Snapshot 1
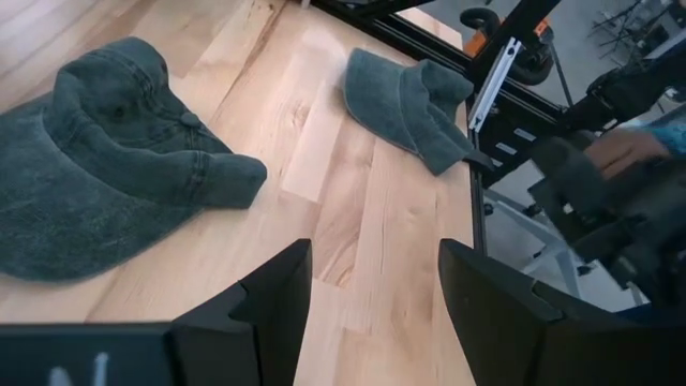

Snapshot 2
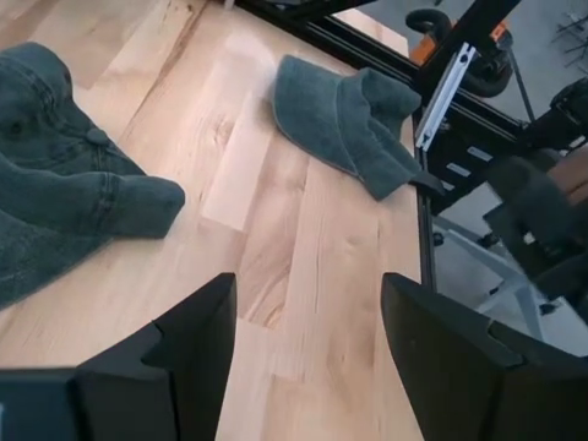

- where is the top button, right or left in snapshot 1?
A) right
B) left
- B
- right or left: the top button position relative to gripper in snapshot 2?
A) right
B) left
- B
